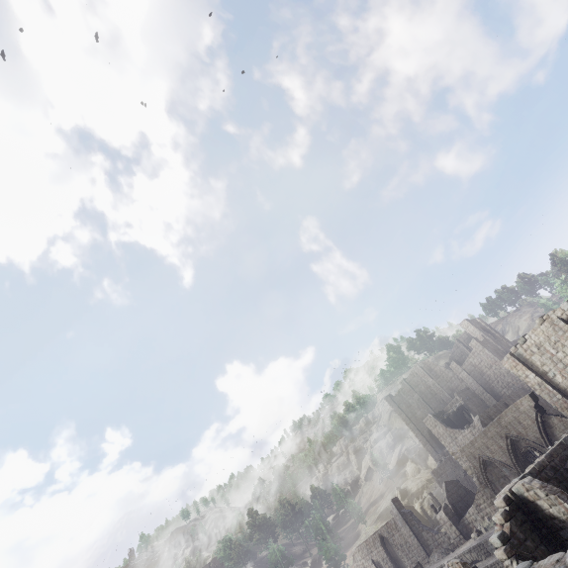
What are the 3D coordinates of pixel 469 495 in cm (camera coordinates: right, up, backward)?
(2137, -2440, -3721)

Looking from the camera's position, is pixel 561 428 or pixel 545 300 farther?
pixel 545 300

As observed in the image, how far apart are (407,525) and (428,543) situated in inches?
97.6

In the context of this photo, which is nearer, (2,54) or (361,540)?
(2,54)

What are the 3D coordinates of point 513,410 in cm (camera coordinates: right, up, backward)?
(1965, -1084, -2769)

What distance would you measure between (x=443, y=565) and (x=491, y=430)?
13.6m

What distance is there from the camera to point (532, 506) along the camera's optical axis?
1791 cm

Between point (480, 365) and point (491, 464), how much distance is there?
21.9 metres

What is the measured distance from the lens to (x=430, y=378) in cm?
5463

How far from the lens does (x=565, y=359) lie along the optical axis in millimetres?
23412

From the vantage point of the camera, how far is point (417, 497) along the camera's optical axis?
68.0 metres

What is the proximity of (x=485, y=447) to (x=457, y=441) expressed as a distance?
45.8ft

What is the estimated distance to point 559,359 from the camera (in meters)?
23.7

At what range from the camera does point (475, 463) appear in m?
31.3

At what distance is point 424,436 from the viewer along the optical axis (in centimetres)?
5582

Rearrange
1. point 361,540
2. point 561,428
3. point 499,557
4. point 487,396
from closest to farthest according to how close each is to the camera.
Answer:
1. point 499,557
2. point 561,428
3. point 487,396
4. point 361,540

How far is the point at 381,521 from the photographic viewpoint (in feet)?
245

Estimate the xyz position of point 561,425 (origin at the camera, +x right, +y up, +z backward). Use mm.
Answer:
(21456, -10915, -25015)

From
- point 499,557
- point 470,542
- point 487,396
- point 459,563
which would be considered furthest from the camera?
point 487,396

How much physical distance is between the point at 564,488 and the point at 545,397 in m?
7.52

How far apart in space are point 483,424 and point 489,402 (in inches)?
742

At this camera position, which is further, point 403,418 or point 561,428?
point 403,418

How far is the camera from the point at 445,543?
1326 inches
